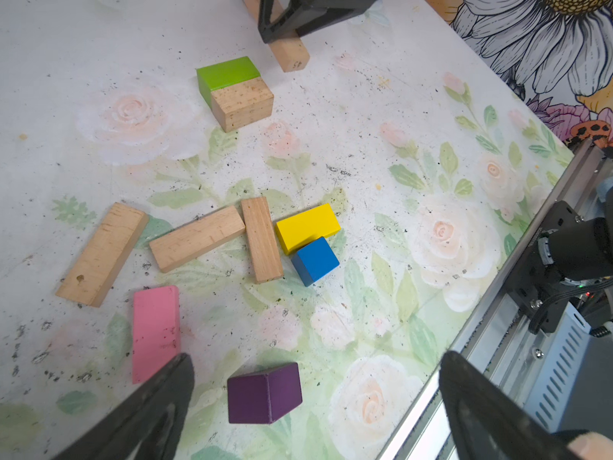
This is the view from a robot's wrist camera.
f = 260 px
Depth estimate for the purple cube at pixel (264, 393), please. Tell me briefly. Around 19.0 centimetres.
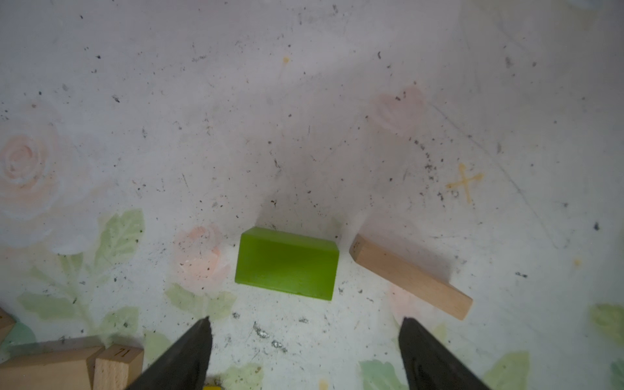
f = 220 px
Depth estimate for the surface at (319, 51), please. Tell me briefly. Around 15.4 centimetres.
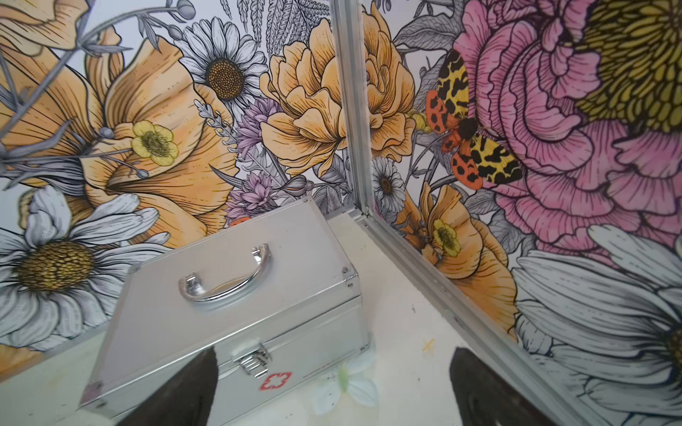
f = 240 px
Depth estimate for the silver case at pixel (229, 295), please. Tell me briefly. Around 23.5 centimetres.
